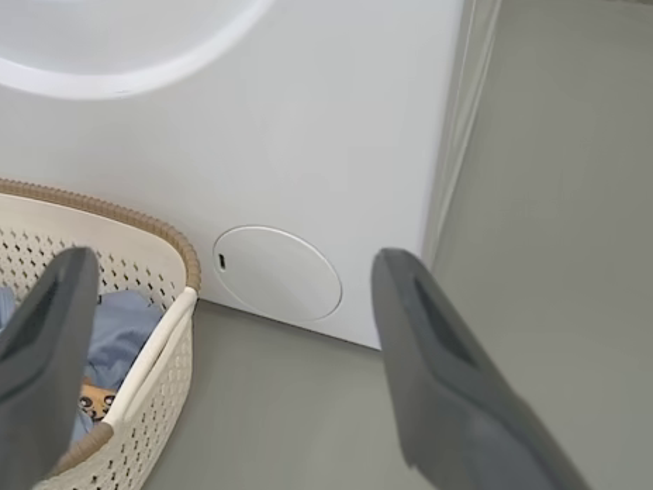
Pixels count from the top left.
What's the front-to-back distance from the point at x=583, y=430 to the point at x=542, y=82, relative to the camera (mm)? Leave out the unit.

329

